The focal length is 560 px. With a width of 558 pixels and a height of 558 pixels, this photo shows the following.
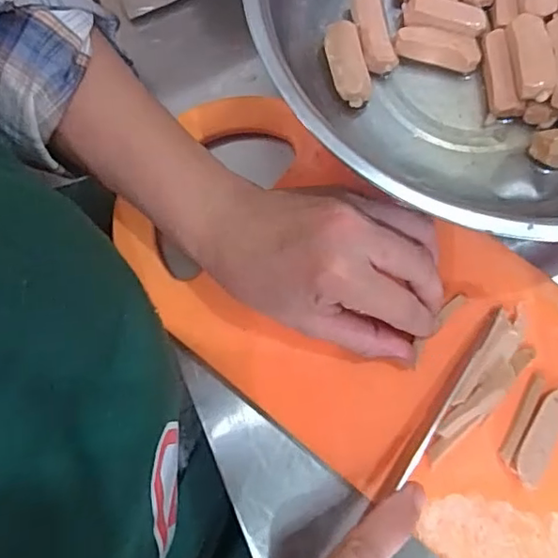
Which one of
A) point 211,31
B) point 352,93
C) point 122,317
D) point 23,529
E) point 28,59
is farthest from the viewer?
point 211,31

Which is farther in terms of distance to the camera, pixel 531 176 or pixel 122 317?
pixel 531 176

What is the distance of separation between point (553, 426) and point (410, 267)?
0.349 feet

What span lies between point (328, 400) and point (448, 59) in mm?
201

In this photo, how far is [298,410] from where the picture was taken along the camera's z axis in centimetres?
28.8

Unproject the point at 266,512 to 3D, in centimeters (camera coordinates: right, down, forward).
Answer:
(-0.5, 11.1, 29.0)

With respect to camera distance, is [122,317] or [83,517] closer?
[83,517]

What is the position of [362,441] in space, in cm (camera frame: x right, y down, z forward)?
(4.1, 7.8, 28.4)

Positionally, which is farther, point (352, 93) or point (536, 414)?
point (352, 93)

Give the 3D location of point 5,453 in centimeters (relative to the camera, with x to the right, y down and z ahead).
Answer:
(-8.6, 5.4, 19.3)

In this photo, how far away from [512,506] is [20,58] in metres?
0.311

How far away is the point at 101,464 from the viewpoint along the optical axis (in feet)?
0.705

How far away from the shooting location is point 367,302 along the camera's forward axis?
0.785ft

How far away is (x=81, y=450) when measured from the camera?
21.0 centimetres

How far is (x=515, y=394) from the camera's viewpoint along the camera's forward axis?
27.7cm

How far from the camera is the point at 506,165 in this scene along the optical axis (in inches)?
12.16

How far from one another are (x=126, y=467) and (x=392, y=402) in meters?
0.131

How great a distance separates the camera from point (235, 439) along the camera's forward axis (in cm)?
29.8

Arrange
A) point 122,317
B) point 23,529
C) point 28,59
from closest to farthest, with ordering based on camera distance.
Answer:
point 23,529 → point 122,317 → point 28,59

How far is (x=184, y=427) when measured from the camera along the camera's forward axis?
0.348 meters

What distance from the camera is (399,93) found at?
1.039 feet

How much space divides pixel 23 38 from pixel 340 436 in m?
0.242
